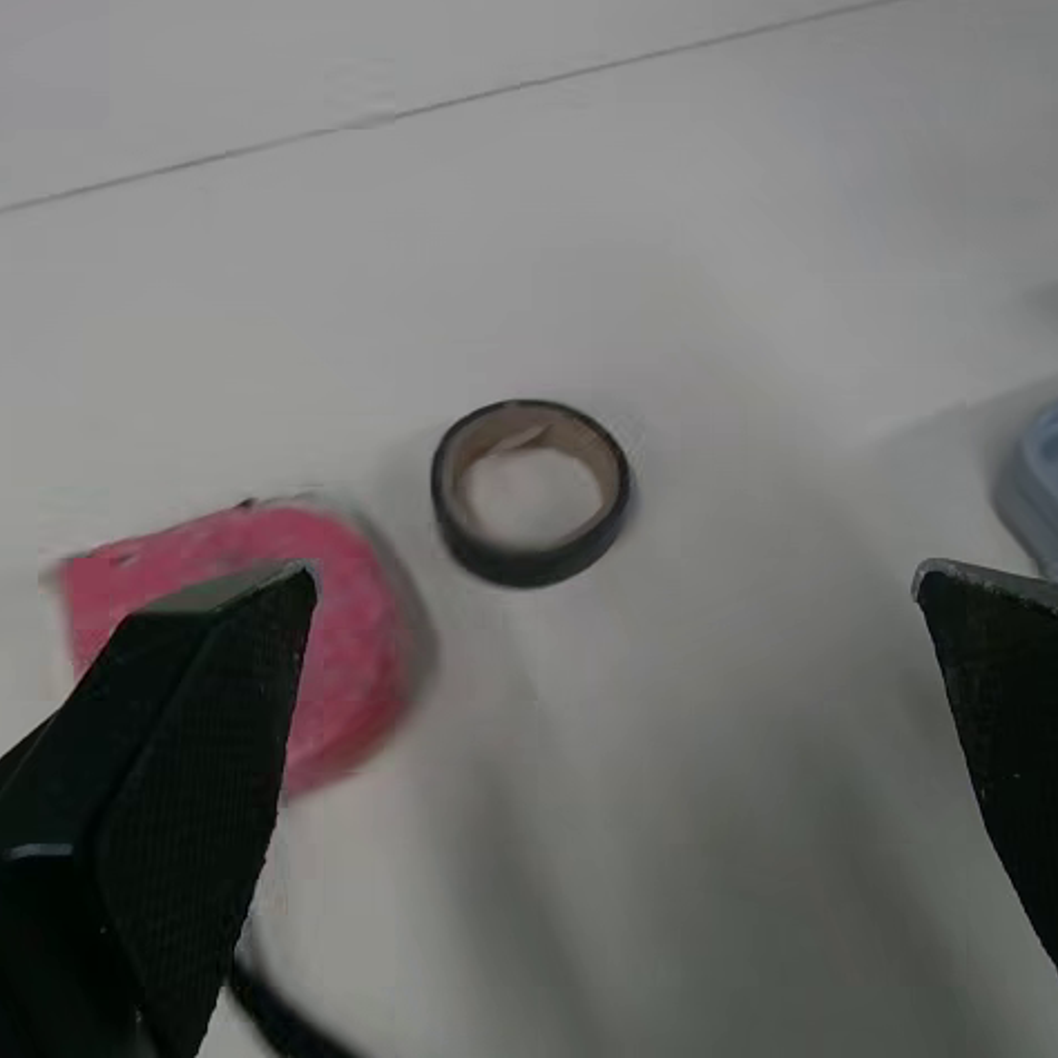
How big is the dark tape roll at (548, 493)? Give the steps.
Real size ≈ 4.3 cm
Endpoints: (431, 493), (630, 493)
Size in pixels = 630 − 431 = 199 px
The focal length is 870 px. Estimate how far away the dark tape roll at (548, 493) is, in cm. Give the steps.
Distance = focal length × real size ÷ size in pixels = 870 × 4.3 ÷ 199 = 18.8 cm
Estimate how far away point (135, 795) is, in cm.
6.0
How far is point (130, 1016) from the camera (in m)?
0.061
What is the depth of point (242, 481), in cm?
19.8
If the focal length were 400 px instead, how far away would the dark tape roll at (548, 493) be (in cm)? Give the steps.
Distance = focal length × real size ÷ size in pixels = 400 × 4.3 ÷ 199 = 8.6 cm
